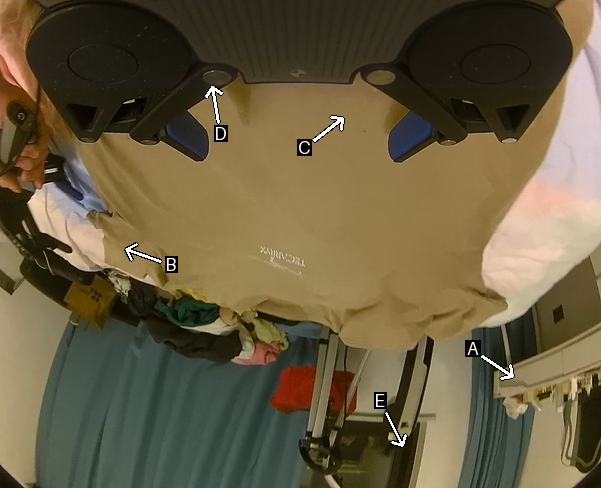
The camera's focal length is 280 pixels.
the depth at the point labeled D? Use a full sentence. Along the camera's viewing axis, the point labeled D is 6.4 cm out.
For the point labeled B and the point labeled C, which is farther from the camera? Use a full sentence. Of the point labeled B and the point labeled C, the more distant from the viewpoint is the point labeled B.
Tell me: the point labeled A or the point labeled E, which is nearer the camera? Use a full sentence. Of the point labeled A and the point labeled E, nearest the camera position is the point labeled A.
